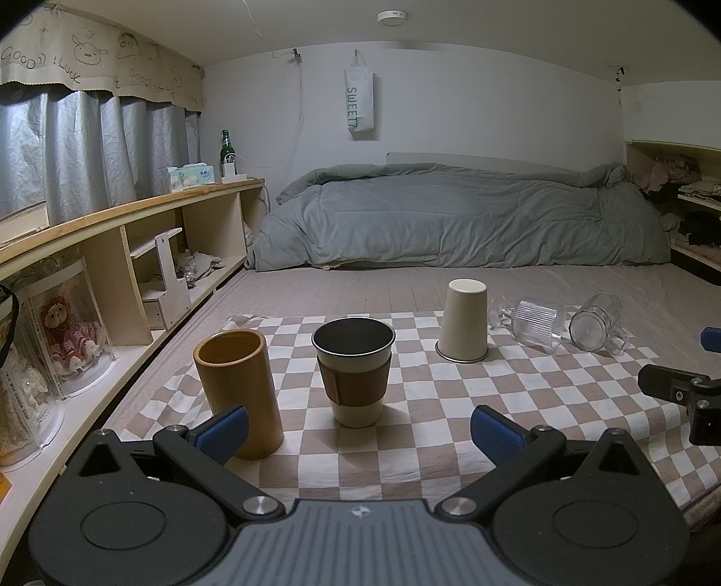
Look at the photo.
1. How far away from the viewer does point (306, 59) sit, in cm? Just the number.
114.4
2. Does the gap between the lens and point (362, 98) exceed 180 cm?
No.
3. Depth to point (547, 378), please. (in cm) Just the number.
41.5
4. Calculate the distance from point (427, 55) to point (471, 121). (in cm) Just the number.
38.5
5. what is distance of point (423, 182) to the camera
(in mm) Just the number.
1256
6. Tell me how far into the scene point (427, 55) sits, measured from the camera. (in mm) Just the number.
1132
